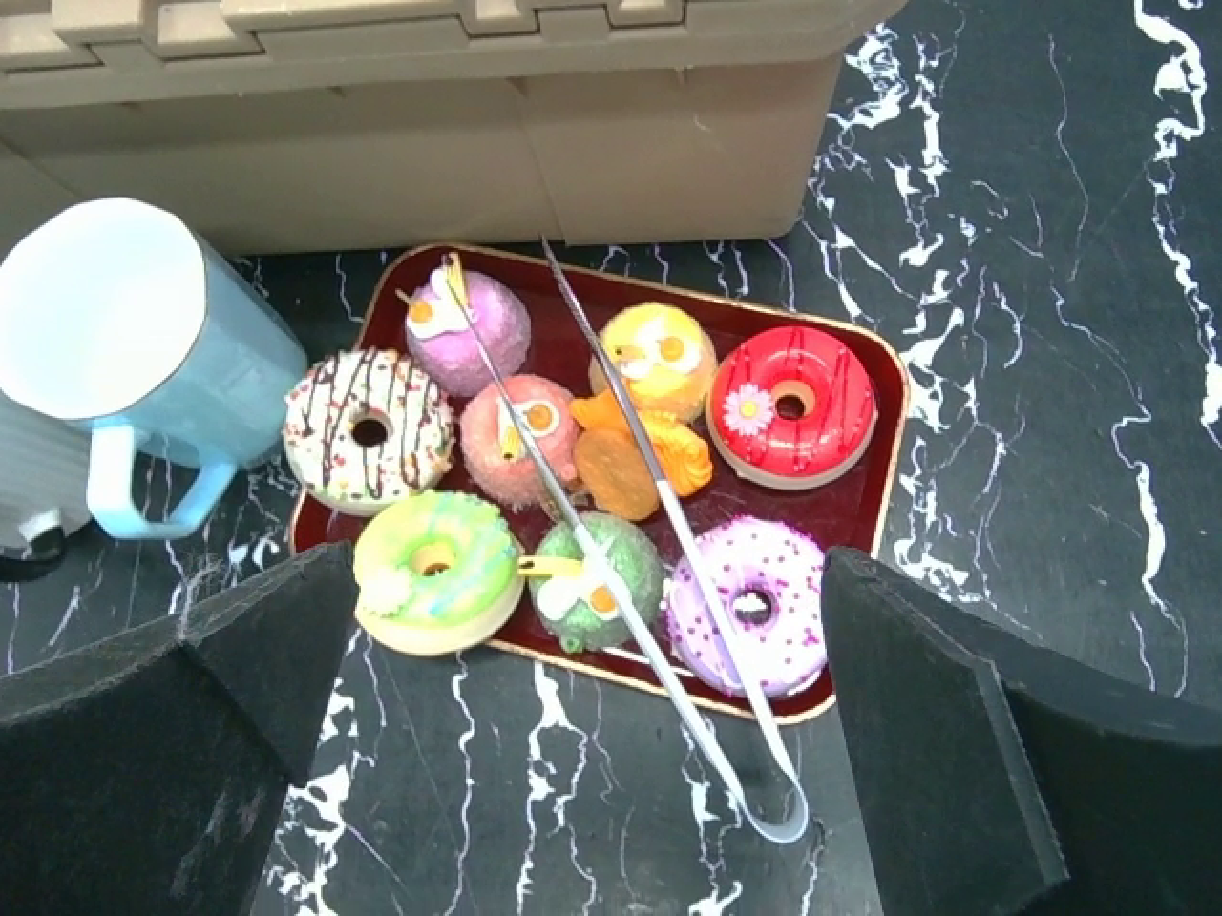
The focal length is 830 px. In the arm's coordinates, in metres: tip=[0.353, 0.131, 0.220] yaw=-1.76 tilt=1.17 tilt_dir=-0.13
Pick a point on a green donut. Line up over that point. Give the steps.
Green donut: at (432, 563)
Where the gripper would land: (653, 638)
Gap right in the image: about -0.090 m
Gap up in the image: about 0.033 m
Image right, in the arm's axes = (cos(yaw), sin(yaw)) = (cos(-1.76), sin(-1.76)) = (-0.188, -0.982)
Image up, in the arm's axes = (-sin(yaw), cos(yaw)) = (0.982, -0.188)
Move = gap right * image right + gap up * image up = -0.090 * (-0.188, -0.982) + 0.033 * (0.982, -0.188) = (0.049, 0.082) m
Target = tip + move = (0.353, 0.131) + (0.049, 0.082) = (0.402, 0.213) m
Distance to move = sqrt(0.049^2 + 0.082^2) = 0.096 m
Lined up already (within 0.02 m)? 0.096 >= 0.02, so no
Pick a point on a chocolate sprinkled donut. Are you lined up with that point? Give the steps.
Chocolate sprinkled donut: at (371, 430)
Where the gripper would land: (653, 638)
Gap right in the image: about -0.126 m
Gap up in the image: about 0.095 m
Image right, in the arm's axes = (cos(yaw), sin(yaw)) = (cos(-1.76), sin(-1.76)) = (-0.188, -0.982)
Image up, in the arm's axes = (-sin(yaw), cos(yaw)) = (0.982, -0.188)
Move = gap right * image right + gap up * image up = -0.126 * (-0.188, -0.982) + 0.095 * (0.982, -0.188) = (0.117, 0.106) m
Target = tip + move = (0.353, 0.131) + (0.117, 0.106) = (0.470, 0.237) m
Distance to move = sqrt(0.117^2 + 0.106^2) = 0.158 m
Lined up (within 0.02 m)? 0.158 >= 0.02, so no
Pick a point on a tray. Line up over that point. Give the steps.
Tray: at (881, 476)
Where the gripper would land: (653, 638)
Gap right in the image: about 0.091 m
Gap up in the image: about 0.066 m
Image right, in the arm's axes = (cos(yaw), sin(yaw)) = (cos(-1.76), sin(-1.76)) = (-0.188, -0.982)
Image up, in the arm's axes = (-sin(yaw), cos(yaw)) = (0.982, -0.188)
Move = gap right * image right + gap up * image up = 0.091 * (-0.188, -0.982) + 0.066 * (0.982, -0.188) = (0.048, -0.102) m
Target = tip + move = (0.353, 0.131) + (0.048, -0.102) = (0.401, 0.029) m
Distance to move = sqrt(0.048^2 + (-0.102)^2) = 0.113 m
Lined up already (within 0.02 m)? 0.113 >= 0.02, so no
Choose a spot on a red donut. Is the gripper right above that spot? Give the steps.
Red donut: at (793, 401)
Where the gripper would land: (653, 638)
Gap right in the image: about 0.057 m
Gap up in the image: about 0.100 m
Image right, in the arm's axes = (cos(yaw), sin(yaw)) = (cos(-1.76), sin(-1.76)) = (-0.188, -0.982)
Image up, in the arm's axes = (-sin(yaw), cos(yaw)) = (0.982, -0.188)
Move = gap right * image right + gap up * image up = 0.057 * (-0.188, -0.982) + 0.100 * (0.982, -0.188) = (0.087, -0.075) m
Target = tip + move = (0.353, 0.131) + (0.087, -0.075) = (0.440, 0.056) m
Distance to move = sqrt(0.087^2 + (-0.075)^2) = 0.115 m
Lined up (within 0.02 m)? 0.115 >= 0.02, so no
